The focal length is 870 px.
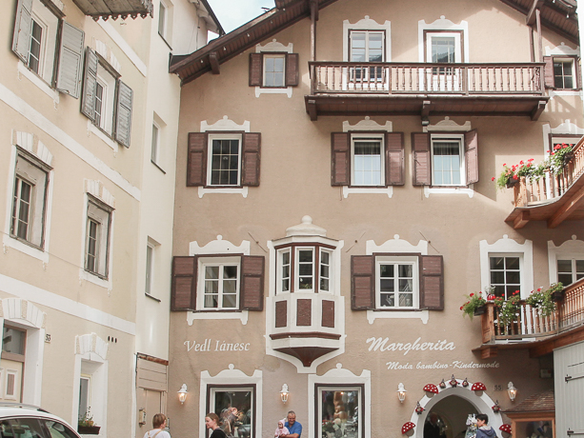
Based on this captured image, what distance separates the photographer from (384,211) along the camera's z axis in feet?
70.4

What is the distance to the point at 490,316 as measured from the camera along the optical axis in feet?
64.7

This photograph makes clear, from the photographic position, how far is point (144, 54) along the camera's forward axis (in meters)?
20.2

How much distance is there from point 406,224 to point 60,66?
924cm

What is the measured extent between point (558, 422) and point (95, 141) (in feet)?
36.2

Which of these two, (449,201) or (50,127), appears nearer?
(50,127)

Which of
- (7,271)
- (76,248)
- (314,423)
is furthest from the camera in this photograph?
(314,423)

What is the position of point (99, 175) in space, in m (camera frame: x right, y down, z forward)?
(-3.70, -0.83, 17.42)

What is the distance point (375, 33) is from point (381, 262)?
6051 millimetres

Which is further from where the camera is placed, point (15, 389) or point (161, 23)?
point (161, 23)

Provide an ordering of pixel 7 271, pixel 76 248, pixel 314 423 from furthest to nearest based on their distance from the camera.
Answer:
1. pixel 314 423
2. pixel 76 248
3. pixel 7 271

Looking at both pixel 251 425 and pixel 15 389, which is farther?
pixel 251 425

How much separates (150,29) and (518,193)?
945cm

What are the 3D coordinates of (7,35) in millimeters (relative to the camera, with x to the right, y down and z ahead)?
(-4358, -2814, 14094)

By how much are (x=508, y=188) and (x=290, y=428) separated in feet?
26.8

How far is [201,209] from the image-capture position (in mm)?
21960

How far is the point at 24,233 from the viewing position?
14809mm

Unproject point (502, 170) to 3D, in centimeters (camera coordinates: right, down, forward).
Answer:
(526, -121, 2140)

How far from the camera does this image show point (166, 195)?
21459mm

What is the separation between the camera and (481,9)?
74.1ft

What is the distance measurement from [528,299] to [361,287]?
13.3 ft

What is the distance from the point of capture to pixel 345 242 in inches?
840

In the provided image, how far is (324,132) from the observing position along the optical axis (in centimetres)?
2214
